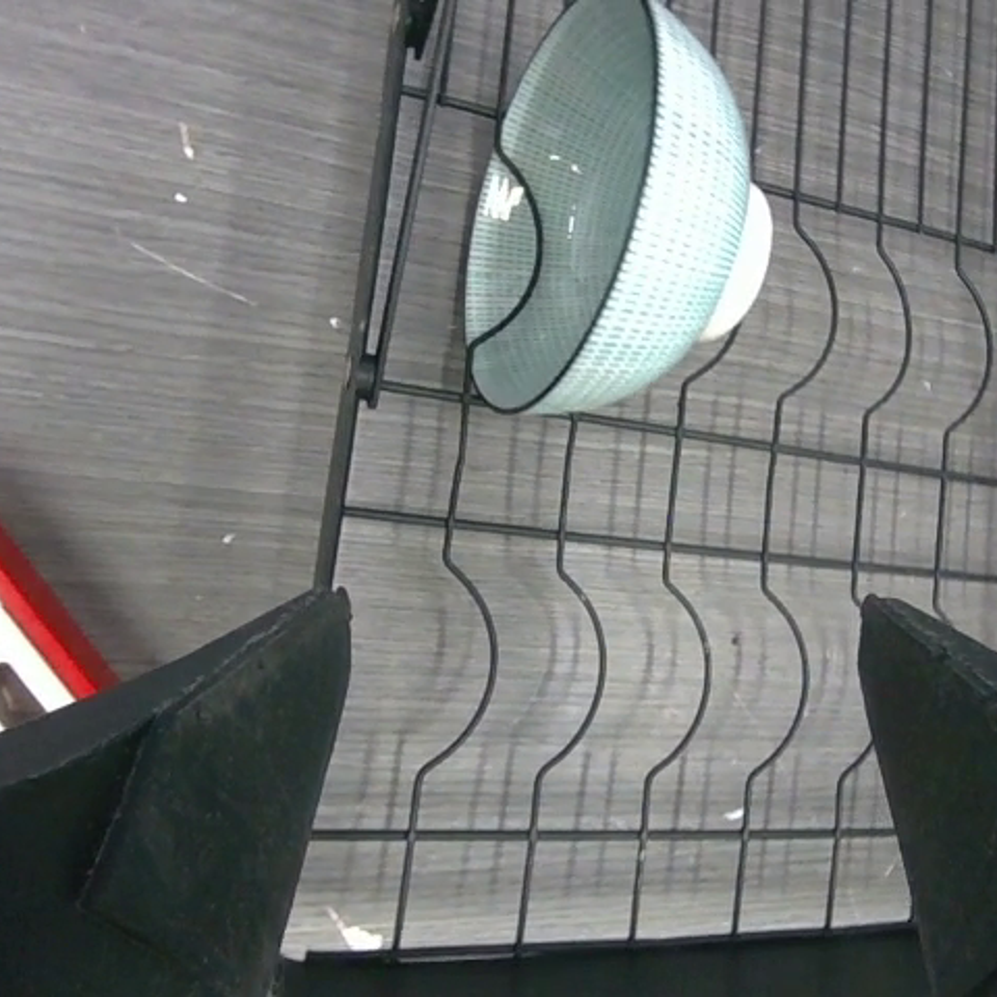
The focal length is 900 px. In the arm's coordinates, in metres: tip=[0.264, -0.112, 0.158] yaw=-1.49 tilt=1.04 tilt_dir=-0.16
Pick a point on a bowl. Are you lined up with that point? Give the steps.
Bowl: pixel (559, 258)
Going straight down, the gripper lands at: (437, 611)
Gap right in the picture ≈ 0.028 m
Gap up in the picture ≈ 0.106 m
Picture right, in the arm's axes = (cos(yaw), sin(yaw)) = (cos(-1.49), sin(-1.49)) = (0.081, -0.997)
Picture up, in the arm's axes = (-sin(yaw), cos(yaw)) = (0.997, 0.081)
Move = gap right × picture right + gap up × picture up = 0.028 × (0.081, -0.997) + 0.106 × (0.997, 0.081) = (0.108, -0.019) m
Target = tip + move = (0.264, -0.112) + (0.108, -0.019) = (0.372, -0.131) m
Length of the move = √(0.108² + (-0.019)²) = 0.110 m
Lined up (within 0.02 m)? 0.110 ≥ 0.02, so no
